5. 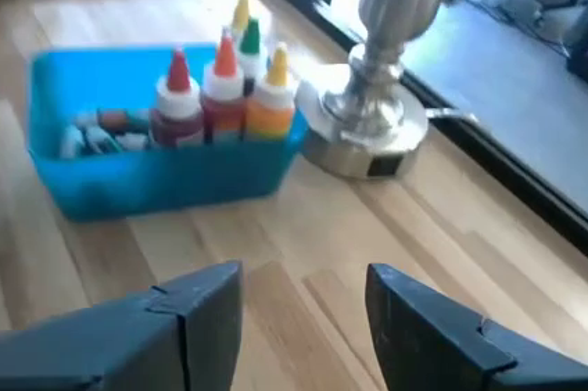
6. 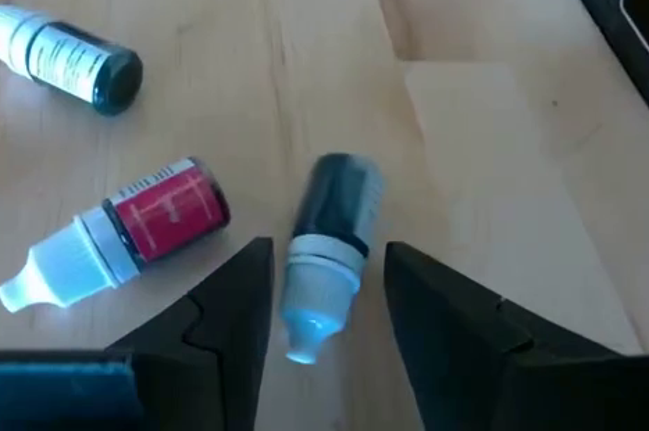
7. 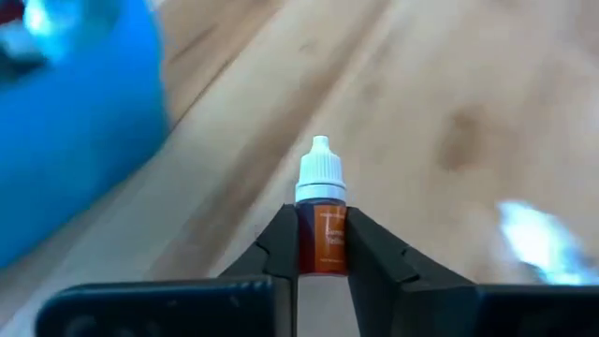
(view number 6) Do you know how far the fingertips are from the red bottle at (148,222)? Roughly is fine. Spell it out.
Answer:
five centimetres
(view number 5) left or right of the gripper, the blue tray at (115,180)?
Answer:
left
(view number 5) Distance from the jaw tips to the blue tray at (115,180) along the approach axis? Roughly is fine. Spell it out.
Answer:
eighteen centimetres
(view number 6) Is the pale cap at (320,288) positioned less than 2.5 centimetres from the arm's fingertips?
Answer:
yes
